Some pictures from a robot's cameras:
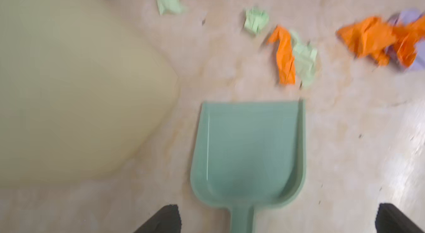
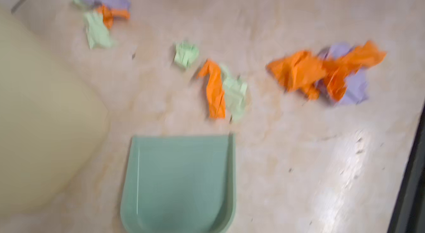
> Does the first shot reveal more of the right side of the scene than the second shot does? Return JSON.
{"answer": "no"}
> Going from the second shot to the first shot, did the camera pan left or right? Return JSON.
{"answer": "left"}
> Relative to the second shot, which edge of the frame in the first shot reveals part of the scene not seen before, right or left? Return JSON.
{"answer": "left"}
